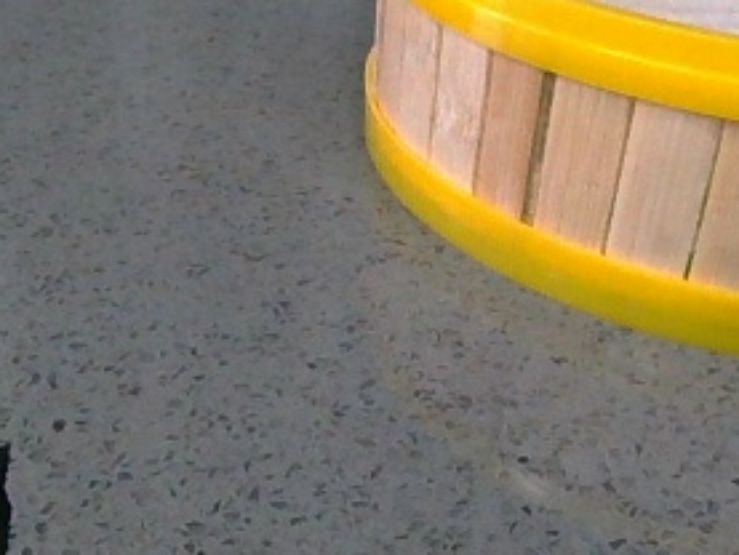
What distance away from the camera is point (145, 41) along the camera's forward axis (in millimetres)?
367

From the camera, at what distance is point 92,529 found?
0.179 metres

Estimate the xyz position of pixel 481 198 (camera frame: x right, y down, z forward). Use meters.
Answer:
(0.026, -0.018, 0.248)

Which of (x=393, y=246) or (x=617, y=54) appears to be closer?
(x=617, y=54)

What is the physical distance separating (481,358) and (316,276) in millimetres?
46

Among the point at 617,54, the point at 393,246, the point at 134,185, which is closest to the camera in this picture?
the point at 617,54

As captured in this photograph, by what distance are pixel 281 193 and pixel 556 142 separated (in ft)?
0.269

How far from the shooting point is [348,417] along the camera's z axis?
0.676 ft

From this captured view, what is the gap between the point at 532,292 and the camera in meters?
0.246

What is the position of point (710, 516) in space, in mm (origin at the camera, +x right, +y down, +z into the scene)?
(60, 42, 190)

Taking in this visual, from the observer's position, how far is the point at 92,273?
9.60 inches

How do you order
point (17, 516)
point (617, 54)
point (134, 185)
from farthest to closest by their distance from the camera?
point (134, 185) → point (617, 54) → point (17, 516)

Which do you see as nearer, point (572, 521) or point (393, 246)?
point (572, 521)

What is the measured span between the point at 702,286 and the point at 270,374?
92 mm

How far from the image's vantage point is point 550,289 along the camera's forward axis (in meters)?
0.242

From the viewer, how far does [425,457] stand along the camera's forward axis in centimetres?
19.8

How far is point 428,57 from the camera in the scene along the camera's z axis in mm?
251

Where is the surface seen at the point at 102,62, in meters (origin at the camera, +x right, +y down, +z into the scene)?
(-0.088, -0.071, 0.349)

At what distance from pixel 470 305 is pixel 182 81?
0.479 ft

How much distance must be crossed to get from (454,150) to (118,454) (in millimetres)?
107

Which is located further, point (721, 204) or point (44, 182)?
point (44, 182)

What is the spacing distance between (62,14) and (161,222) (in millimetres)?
160

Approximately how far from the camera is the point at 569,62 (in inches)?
8.48
